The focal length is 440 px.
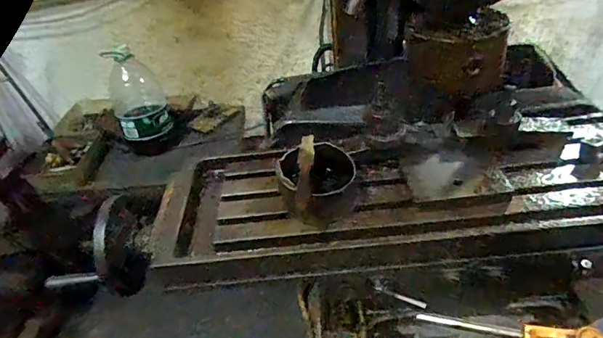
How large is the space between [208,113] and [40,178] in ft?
2.019

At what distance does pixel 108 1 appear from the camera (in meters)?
1.760

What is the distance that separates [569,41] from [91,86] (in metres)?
1.992

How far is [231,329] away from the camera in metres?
1.400

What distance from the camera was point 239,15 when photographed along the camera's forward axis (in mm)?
1782

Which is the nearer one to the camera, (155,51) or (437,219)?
(437,219)

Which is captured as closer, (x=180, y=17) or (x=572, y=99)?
(x=572, y=99)

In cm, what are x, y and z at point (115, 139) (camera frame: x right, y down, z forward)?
(-67.2, -10.6, 159.2)

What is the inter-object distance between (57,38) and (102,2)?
248 mm

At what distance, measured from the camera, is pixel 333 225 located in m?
0.582

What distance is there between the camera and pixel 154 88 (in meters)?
1.534

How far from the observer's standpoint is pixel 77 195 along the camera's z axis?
5.161 ft

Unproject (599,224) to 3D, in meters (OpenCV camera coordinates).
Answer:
(0.367, 0.068, 0.544)

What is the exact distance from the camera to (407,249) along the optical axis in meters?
0.563

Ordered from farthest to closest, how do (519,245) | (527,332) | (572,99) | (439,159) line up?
(572,99), (439,159), (519,245), (527,332)

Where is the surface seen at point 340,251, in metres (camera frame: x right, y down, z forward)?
(0.050, 0.107, 0.574)

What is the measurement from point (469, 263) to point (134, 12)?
1696 mm

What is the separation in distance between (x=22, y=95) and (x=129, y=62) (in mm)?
706

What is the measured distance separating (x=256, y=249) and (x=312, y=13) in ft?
4.382

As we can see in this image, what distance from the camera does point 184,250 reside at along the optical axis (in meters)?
0.600

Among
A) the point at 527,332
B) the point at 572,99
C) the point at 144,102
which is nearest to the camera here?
the point at 527,332

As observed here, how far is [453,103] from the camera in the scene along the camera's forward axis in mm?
648

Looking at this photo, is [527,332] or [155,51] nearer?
[527,332]
